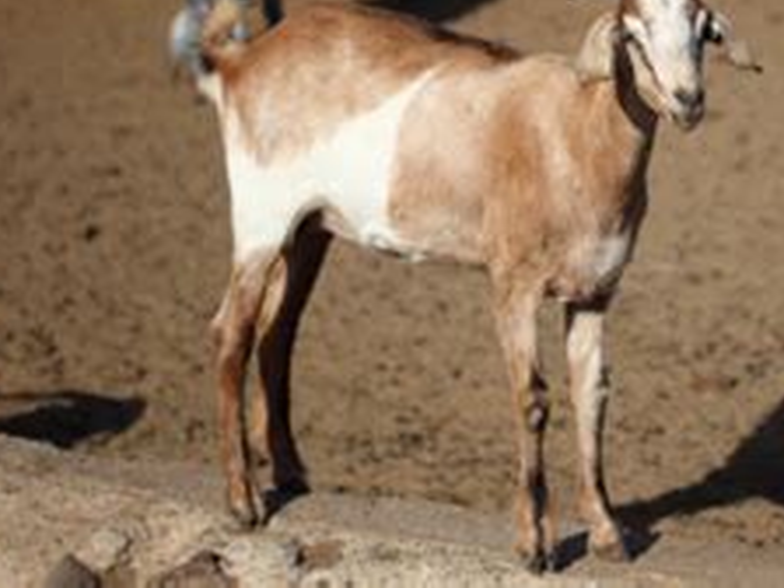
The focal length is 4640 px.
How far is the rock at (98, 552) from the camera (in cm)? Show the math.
Opposite edges: (123, 531), (89, 567)
Physical size: about 12.6 cm
Size in pixels = sqrt((123 - 89)^2 + (567 - 531)^2) = 50 px
Depth = focal length * physical size / size in pixels = 4640 * 12.6 / 50 = 1169.3 cm
